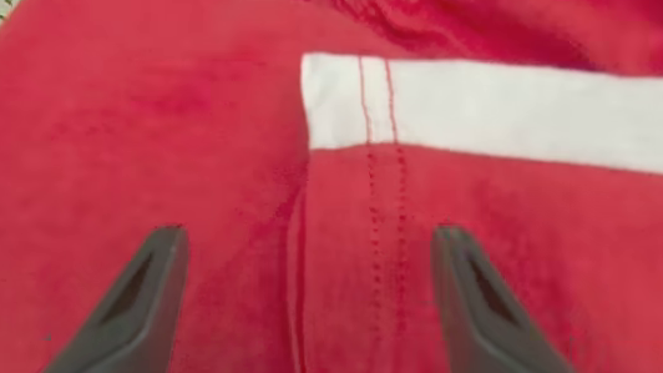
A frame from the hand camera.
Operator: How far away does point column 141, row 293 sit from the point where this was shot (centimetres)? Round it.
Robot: Approx. 8 cm
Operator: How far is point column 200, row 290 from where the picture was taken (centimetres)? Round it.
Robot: Approx. 12 cm
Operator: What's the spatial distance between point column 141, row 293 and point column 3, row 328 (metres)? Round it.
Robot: Approx. 0.06 m
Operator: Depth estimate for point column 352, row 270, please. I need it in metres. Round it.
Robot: Approx. 0.11 m
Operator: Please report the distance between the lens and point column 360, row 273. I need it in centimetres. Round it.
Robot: Approx. 11 cm
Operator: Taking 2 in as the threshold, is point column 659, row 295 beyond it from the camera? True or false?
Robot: True
